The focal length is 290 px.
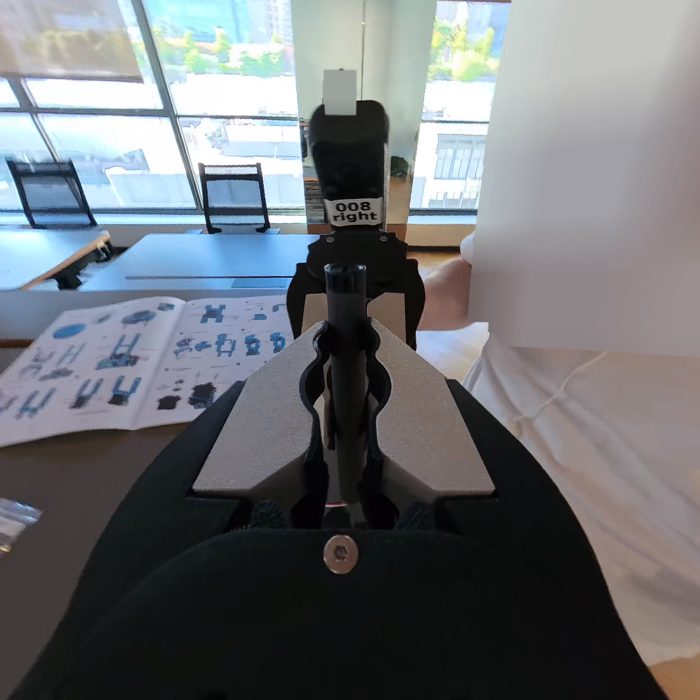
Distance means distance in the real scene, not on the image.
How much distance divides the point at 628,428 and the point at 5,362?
2.407 feet

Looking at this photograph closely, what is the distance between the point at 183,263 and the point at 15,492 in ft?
5.055

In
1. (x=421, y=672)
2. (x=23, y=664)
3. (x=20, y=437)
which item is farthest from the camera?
(x=20, y=437)

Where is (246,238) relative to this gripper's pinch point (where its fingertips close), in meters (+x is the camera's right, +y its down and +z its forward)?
(-0.646, -0.678, 1.679)

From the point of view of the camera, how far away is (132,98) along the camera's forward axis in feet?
8.551

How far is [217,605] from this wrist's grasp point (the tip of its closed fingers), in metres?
0.122

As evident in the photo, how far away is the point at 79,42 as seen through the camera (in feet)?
7.681

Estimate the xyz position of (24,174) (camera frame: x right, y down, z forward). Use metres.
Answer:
(-2.258, -1.219, 2.035)

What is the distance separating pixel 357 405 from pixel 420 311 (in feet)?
0.262

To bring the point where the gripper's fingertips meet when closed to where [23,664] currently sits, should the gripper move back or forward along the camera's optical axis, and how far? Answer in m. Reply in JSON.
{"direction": "forward", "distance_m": 0.050}

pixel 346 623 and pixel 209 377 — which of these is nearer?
pixel 346 623

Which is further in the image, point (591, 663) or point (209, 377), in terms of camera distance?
point (209, 377)

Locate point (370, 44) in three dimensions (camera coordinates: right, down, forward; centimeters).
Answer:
(14.1, -209.6, 201.3)

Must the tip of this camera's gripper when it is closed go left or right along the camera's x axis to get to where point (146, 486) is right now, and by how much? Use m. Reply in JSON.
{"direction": "left", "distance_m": 0.044}

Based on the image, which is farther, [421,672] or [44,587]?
[44,587]

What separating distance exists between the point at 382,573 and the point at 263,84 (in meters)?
3.578

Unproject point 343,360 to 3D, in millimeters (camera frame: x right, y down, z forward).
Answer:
(-3, 5, 132)

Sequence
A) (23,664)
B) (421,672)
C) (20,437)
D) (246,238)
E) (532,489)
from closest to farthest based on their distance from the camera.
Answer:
(421,672) < (532,489) < (23,664) < (20,437) < (246,238)

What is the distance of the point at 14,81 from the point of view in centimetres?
247.2

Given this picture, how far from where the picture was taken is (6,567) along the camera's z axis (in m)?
0.244

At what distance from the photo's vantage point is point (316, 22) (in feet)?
6.368

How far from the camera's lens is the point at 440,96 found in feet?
8.982

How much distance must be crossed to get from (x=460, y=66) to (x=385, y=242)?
354.5cm

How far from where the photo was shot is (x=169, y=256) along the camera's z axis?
165.5 cm

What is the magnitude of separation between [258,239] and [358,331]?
192.1 cm

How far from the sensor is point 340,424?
5.86 inches

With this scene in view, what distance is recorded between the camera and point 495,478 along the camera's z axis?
2.60 inches
